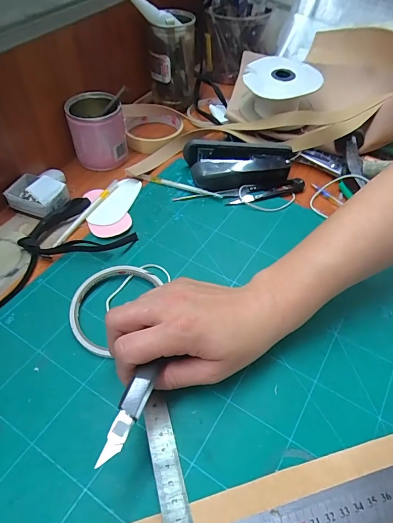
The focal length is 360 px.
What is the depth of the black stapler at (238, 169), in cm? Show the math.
Edges: (183, 156), (291, 164)
True size ≈ 13.2 cm
Apparent size = √((291 − 183)² + (164 − 156)²) = 108 px
Distance = focal length × true size / apparent size = 360 × 13.2 / 108 = 44.0 cm
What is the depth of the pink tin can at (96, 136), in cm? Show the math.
Edges: (95, 91), (95, 171)
True size ≈ 10.1 cm
Apparent size = 171 − 91 = 80 px
Distance = focal length × true size / apparent size = 360 × 10.1 / 80 = 45.5 cm
